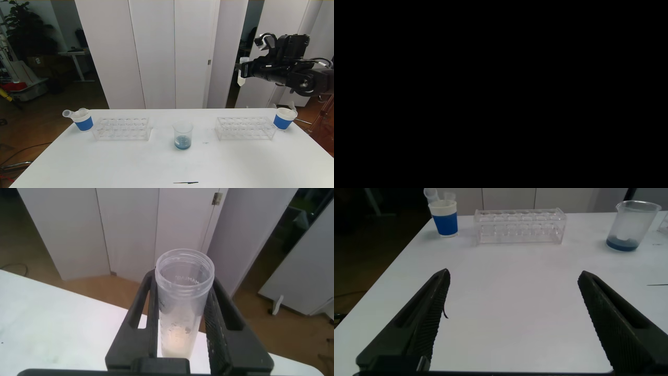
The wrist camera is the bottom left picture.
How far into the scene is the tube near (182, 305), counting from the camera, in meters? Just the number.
0.10

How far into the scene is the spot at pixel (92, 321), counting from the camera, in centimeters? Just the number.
43

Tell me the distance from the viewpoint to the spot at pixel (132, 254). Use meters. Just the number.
1.30

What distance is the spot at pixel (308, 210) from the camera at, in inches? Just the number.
77

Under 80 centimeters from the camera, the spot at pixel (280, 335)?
no

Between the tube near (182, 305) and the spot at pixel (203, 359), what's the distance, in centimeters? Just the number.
34

